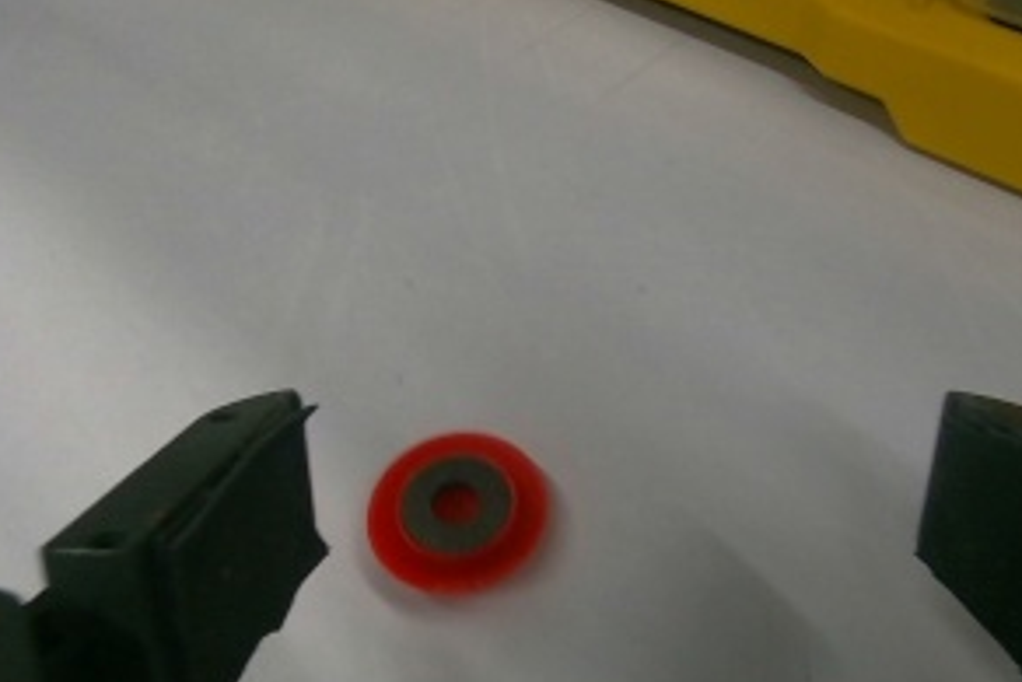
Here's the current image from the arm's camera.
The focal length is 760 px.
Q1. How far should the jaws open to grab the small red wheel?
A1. Approximately 28 millimeters

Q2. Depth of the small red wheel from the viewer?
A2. Approximately 122 millimeters

